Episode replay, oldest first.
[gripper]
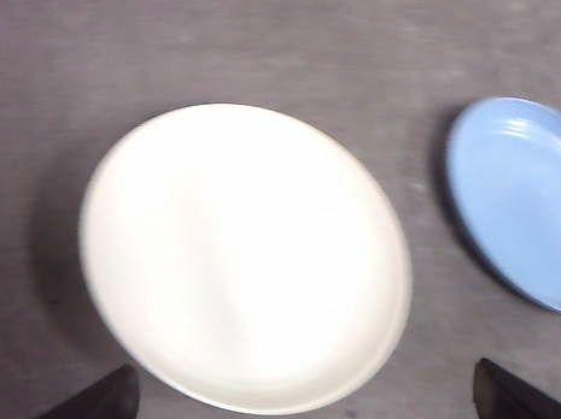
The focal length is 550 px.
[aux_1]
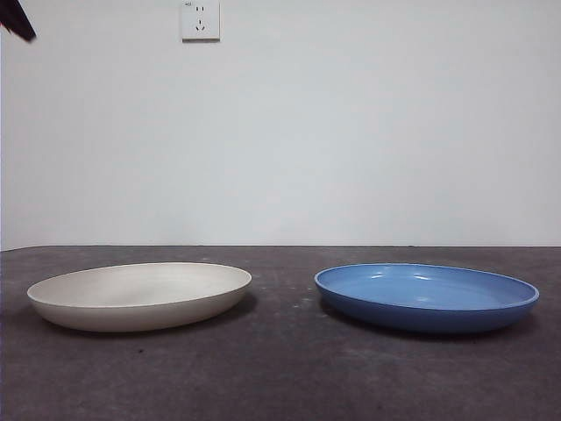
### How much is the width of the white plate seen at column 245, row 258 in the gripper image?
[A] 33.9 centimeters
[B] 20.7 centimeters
B

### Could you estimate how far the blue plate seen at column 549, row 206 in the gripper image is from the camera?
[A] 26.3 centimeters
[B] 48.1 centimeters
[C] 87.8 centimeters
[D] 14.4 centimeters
B

